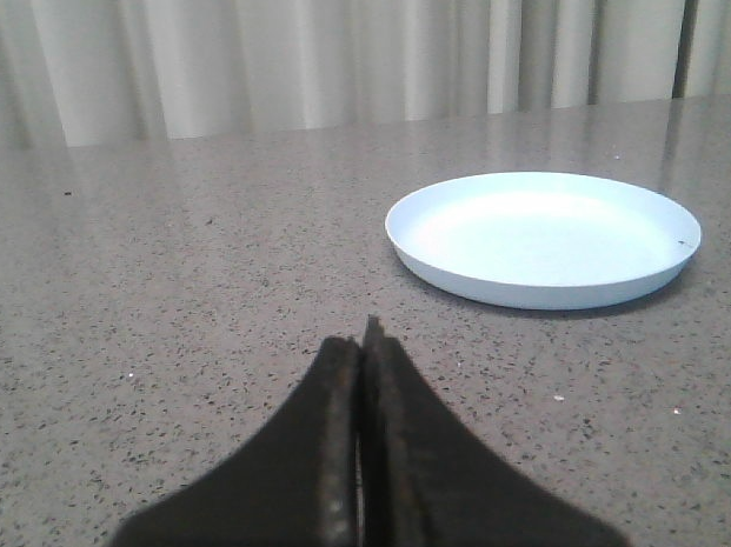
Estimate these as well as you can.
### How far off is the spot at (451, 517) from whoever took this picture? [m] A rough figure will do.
Approx. 0.06 m

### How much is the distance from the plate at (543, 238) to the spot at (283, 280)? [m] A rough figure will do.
Approx. 0.17 m

